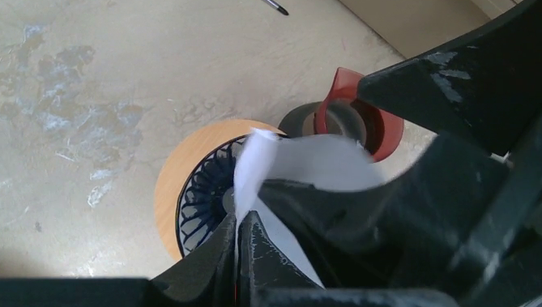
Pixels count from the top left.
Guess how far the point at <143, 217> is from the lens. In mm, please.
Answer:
about 362 mm
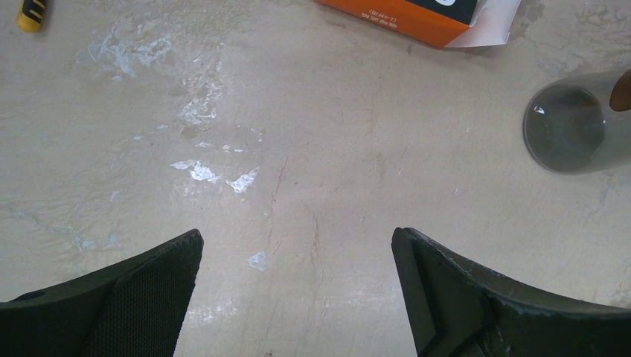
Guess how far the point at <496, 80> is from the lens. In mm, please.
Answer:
about 298 mm
